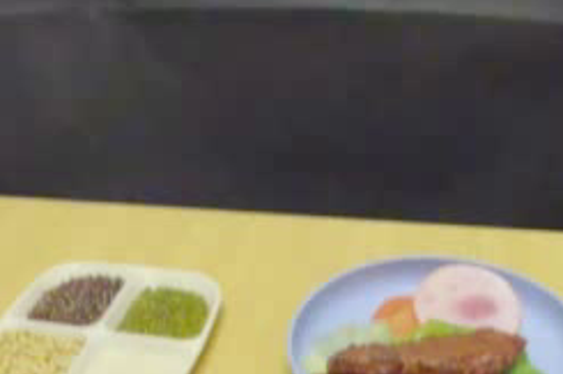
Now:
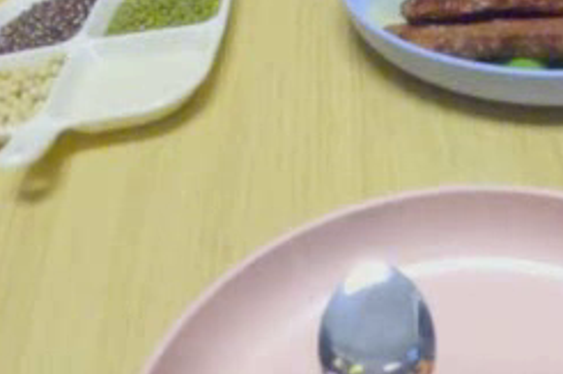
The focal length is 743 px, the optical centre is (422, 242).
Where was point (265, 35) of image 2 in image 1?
[231, 359]
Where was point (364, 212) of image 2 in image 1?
out of view
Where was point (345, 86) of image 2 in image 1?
out of view
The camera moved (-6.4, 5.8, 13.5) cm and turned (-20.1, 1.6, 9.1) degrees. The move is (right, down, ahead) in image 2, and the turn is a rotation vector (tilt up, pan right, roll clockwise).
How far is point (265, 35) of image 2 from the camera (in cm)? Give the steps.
In image 1: (231, 359)
Lens distortion: too large to triangulate
Depth by eye ~ 37.3 cm
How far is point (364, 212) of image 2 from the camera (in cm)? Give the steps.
In image 1: out of view, so can't triangulate
Depth by eye ~ 24.3 cm
